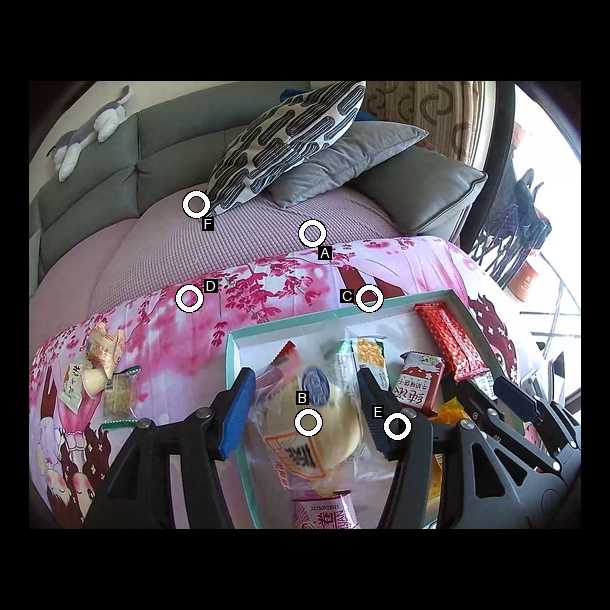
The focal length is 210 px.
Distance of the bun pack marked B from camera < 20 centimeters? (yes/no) yes
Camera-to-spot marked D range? about 26.2 centimeters
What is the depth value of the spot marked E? about 6.6 centimeters
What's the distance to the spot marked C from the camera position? about 26.6 centimeters
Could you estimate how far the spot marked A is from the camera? about 35.5 centimeters
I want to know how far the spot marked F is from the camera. about 43.4 centimeters
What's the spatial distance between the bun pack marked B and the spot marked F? about 55.8 centimeters
